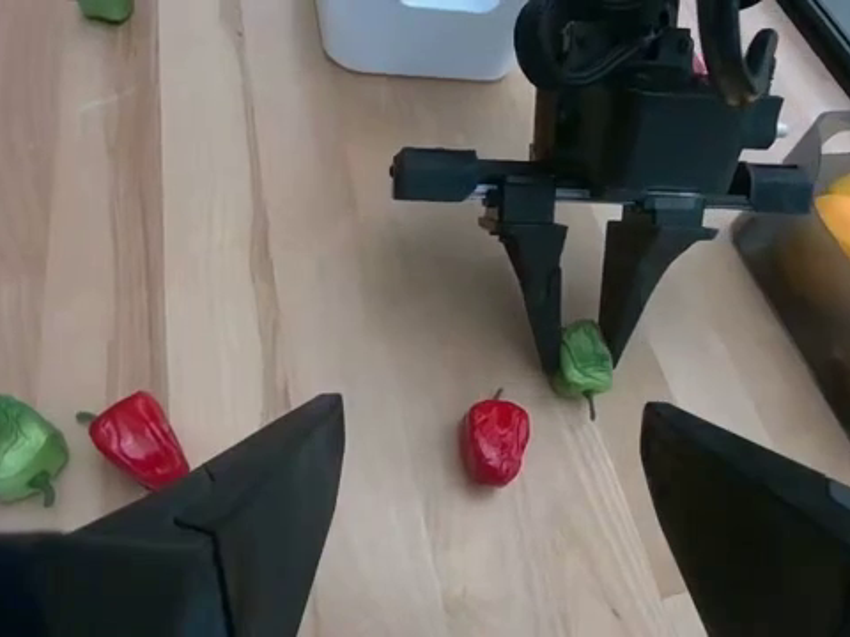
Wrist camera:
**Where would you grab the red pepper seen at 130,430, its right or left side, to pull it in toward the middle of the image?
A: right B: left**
A: right

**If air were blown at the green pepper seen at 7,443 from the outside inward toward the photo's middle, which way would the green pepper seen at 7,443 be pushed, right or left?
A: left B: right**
B: right

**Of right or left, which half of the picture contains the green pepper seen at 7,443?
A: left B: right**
A: left

